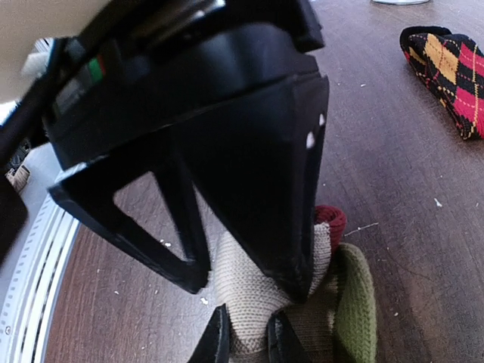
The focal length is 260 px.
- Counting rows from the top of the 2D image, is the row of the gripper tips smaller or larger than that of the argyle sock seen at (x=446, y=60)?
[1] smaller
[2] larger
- 2
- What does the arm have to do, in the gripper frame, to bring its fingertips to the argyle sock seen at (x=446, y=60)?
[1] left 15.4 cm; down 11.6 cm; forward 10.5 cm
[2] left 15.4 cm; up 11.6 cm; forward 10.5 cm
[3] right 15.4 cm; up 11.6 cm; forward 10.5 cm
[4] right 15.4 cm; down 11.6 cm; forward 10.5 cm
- 3
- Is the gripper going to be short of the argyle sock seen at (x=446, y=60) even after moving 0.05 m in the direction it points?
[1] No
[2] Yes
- 2
